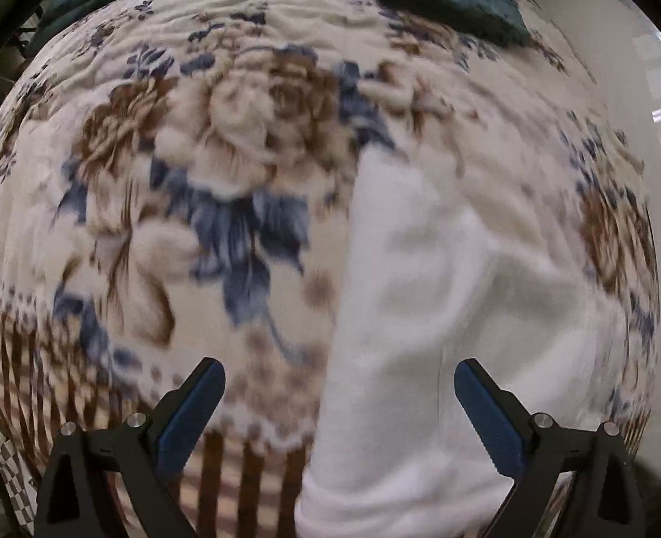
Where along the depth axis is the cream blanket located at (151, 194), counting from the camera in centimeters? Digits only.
20.1
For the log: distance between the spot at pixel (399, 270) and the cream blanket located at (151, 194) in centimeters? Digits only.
21.5
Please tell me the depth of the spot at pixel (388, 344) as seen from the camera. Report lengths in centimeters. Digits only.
19.6
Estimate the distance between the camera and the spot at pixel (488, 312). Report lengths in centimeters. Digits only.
20.6
